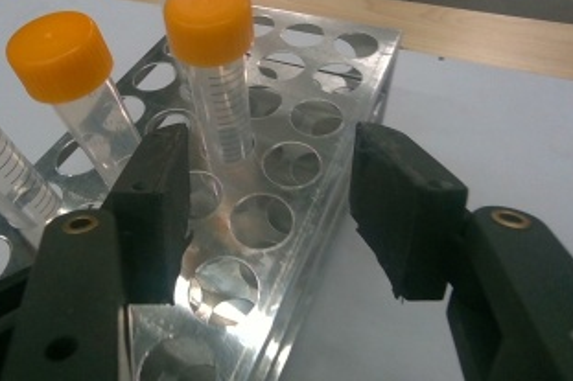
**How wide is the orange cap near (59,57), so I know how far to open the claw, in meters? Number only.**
0.019

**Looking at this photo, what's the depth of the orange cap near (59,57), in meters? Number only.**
0.084

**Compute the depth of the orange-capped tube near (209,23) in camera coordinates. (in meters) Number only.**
0.093

